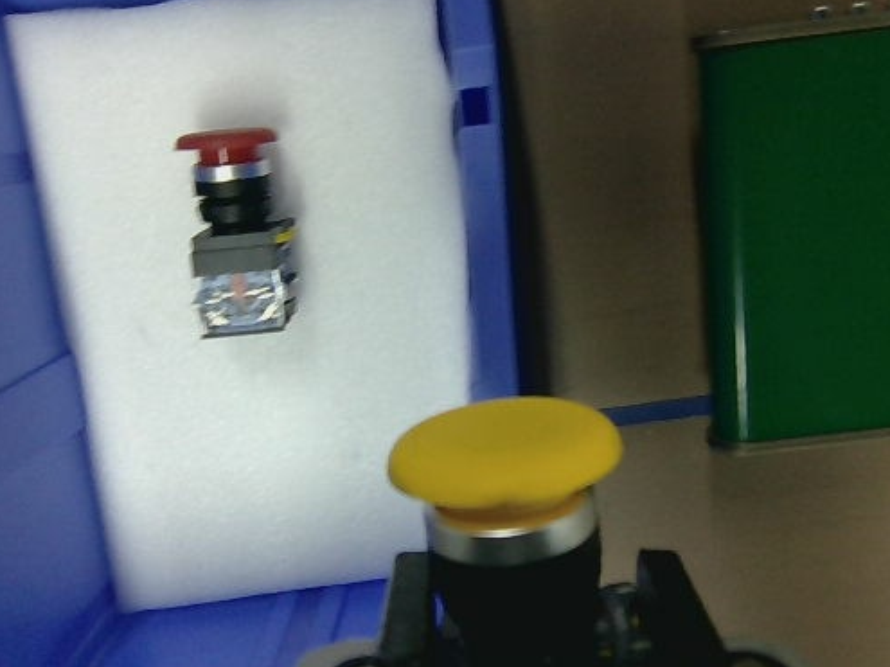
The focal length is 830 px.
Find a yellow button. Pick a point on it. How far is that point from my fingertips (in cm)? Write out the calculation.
Where the fingertips would meet: pixel (547, 599), depth ≈ 16.0 cm
Yellow button: pixel (504, 453), depth ≈ 13.8 cm
Ahead = object depth - fingertip depth = 13.8 - 16.0 = -2.2 cm
Right of the fingertips ≈ -0.9 cm
Down from the fingertips ≈ -3.2 cm
Distance = sqrt(ahead^2 + right^2 + down^2) = sqrt((-2.2)^2 + (-0.9)^2 + (-3.2)^2) = 4.0 cm
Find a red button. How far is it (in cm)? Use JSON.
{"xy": [223, 144], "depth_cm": 30.8}
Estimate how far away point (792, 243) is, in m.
0.313
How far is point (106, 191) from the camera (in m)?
0.342
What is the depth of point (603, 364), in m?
0.393
